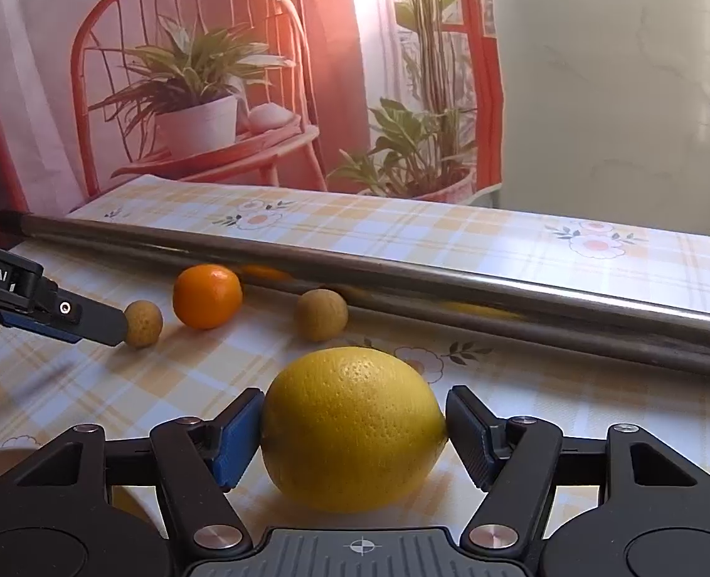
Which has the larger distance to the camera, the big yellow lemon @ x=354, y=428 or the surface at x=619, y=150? the surface at x=619, y=150
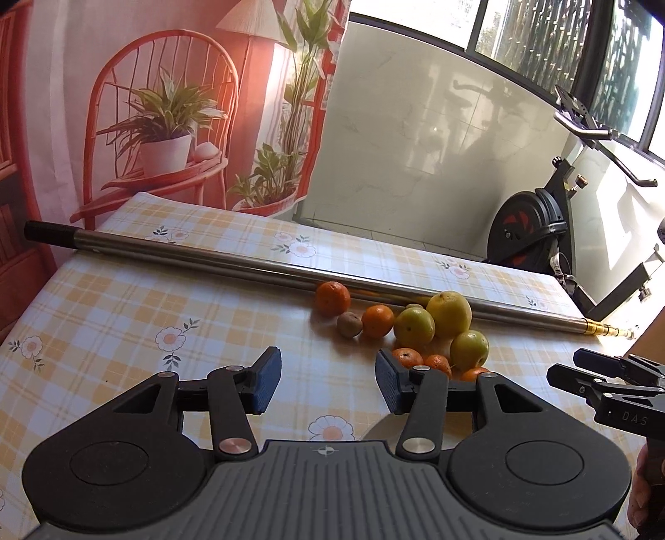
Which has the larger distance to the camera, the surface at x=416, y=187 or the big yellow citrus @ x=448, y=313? the surface at x=416, y=187
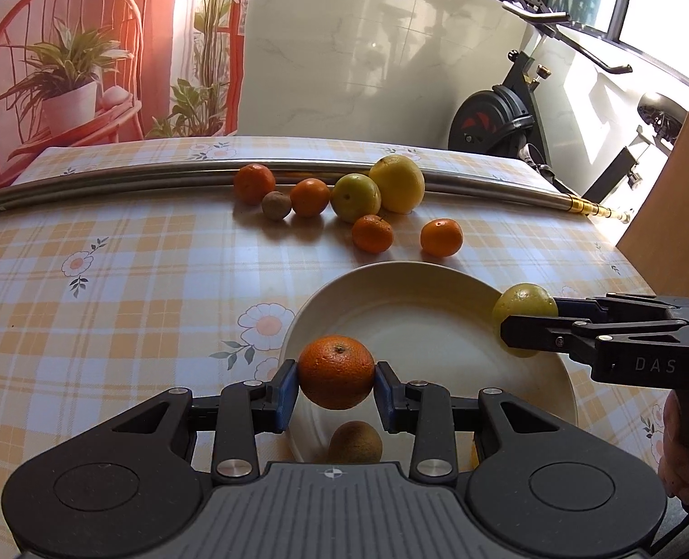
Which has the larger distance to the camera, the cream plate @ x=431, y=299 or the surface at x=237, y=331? the cream plate @ x=431, y=299
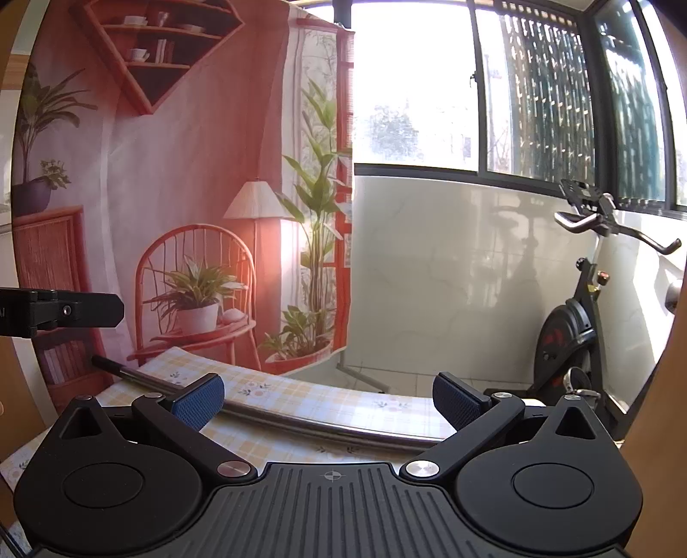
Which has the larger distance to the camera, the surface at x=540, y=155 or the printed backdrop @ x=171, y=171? the surface at x=540, y=155
